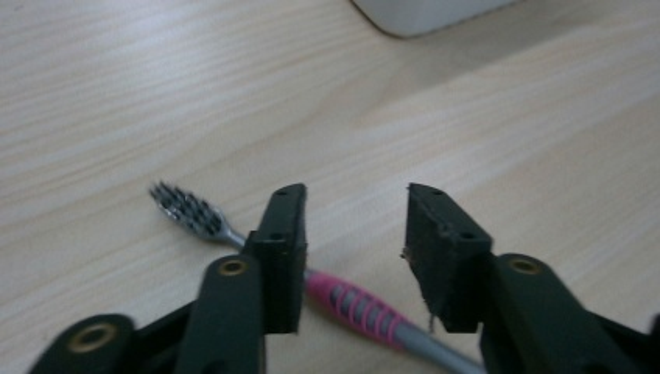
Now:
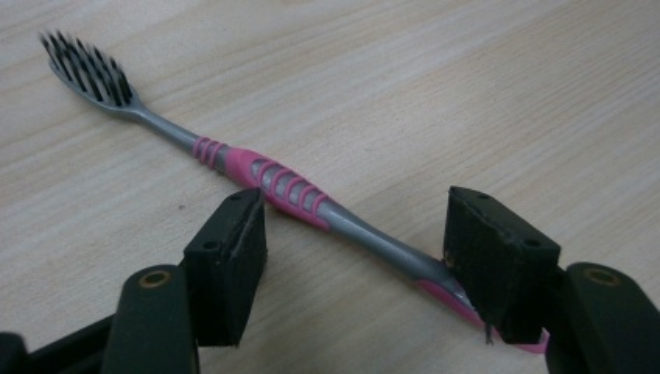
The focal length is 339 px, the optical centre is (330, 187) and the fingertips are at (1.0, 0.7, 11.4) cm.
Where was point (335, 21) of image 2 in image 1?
[399, 140]
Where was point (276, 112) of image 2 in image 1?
[352, 221]
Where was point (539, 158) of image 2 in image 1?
[593, 263]
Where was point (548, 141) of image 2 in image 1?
[599, 246]
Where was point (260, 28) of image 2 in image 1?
[337, 147]
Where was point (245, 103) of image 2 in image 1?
[325, 212]
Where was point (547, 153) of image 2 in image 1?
[599, 258]
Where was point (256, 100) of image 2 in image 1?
[334, 209]
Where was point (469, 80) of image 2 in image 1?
[518, 191]
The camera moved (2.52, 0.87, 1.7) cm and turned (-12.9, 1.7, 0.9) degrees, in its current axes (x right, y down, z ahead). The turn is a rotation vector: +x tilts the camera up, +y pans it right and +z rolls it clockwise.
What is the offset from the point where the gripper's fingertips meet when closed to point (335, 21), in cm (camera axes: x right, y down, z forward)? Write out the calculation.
Same point in image 1: (399, 140)
Lens distortion: small
Corrected for the turn = (399, 140) rotated by (12.9, -1.7, -0.9) degrees = (391, 58)
Disparity in x = 391 - 335 = 56 px
Pixels from centre = 391 - 330 = 61 px
Depth = (focal length * move right - pixels from centre * move ahead) / disparity = (339 * 2.52 - 61 * 1.7) / 56 = (854.28 - 103.7) / 56 = 750.58 / 56 = 13.4 cm
Right of the camera = (x - centre x) * depth / focal length = (335 - 330) * 13.4 / 339 = 0.2 cm
Down from the camera = (y - centre y) * depth / focal length = (21 - 187) * 13.4 / 339 = -6.6 cm
From the fingertips = (right, down, depth) - fingertips = (0.2, -6.6, 13.4) - (1.0, 0.7, 11.4) = (-0.8, -7.3, 2.0) cm
Would the fingertips close on that exact spot? no
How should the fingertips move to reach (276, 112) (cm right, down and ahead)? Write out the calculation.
Same point in image 1: (352, 221)
Lens distortion: small
Corrected for the turn = (352, 221) rotated by (12.9, -1.7, -0.9) degrees = (342, 144)
Disparity in x = 342 - 276 = 66 px
Pixels from centre = 342 - 330 = 12 px
Depth = (focal length * move right - pixels from centre * move ahead) / disparity = (339 * 2.52 - 12 * 1.7) / 66 = (854.28 - 20.4) / 66 = 833.88 / 66 = 12.6 cm
Right of the camera = (x - centre x) * depth / focal length = (276 - 330) * 12.6 / 339 = -2.0 cm
Down from the camera = (y - centre y) * depth / focal length = (112 - 187) * 12.6 / 339 = -2.8 cm
From the fingertips = (right, down, depth) - fingertips = (-2.0, -2.8, 12.6) - (1.0, 0.7, 11.4) = (-3.0, -3.5, 1.2) cm
Would the fingertips close on that exact spot? no
